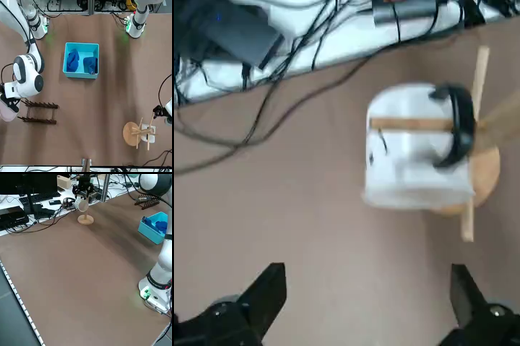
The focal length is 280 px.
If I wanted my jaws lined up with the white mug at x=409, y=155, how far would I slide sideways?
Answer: 24 mm right
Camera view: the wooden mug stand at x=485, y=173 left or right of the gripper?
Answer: right
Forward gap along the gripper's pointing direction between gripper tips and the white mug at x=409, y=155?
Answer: 42 mm
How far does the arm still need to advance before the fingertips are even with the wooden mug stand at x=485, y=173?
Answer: 251 mm
